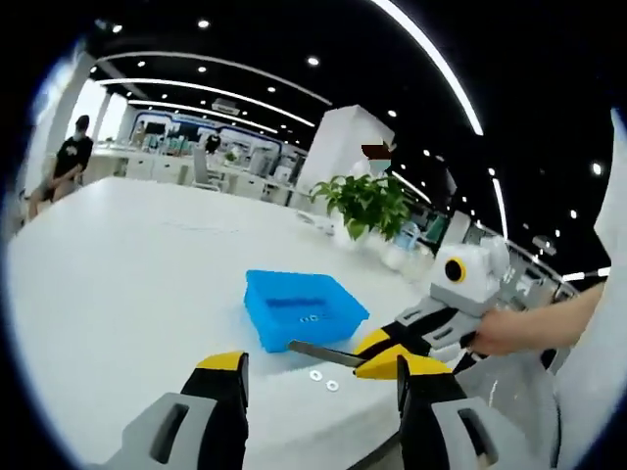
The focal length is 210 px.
Say the depth of the container near (303, 307). I need it in m. -> 0.353 meters
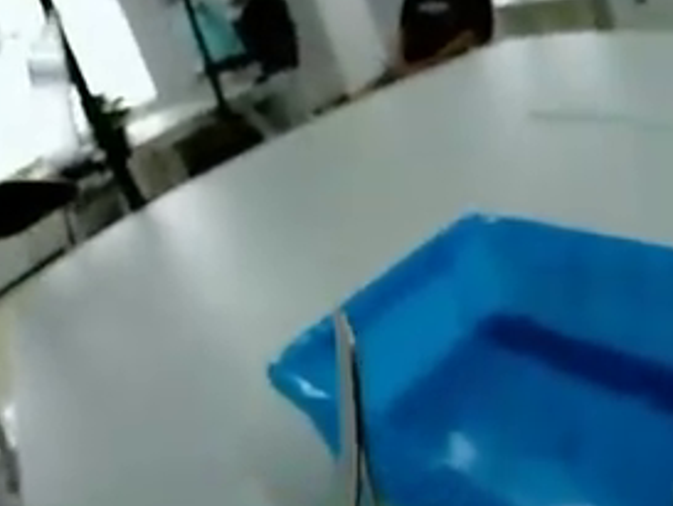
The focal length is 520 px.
Say the depth of the spot at pixel (513, 312). I need it in m. -> 0.235 meters
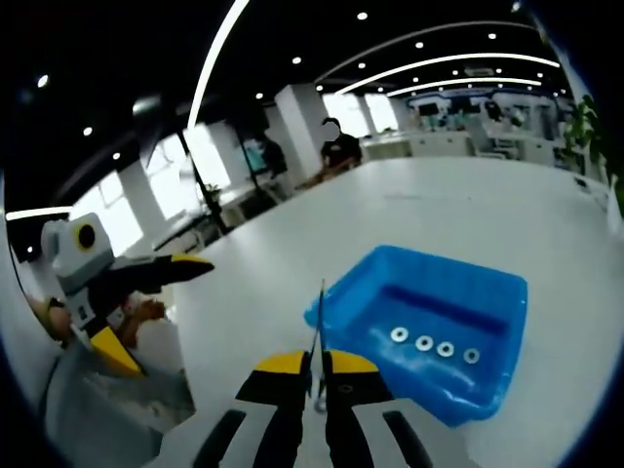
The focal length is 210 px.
Say the depth of the spot at pixel (371, 233). I need it in m. -> 0.372 meters
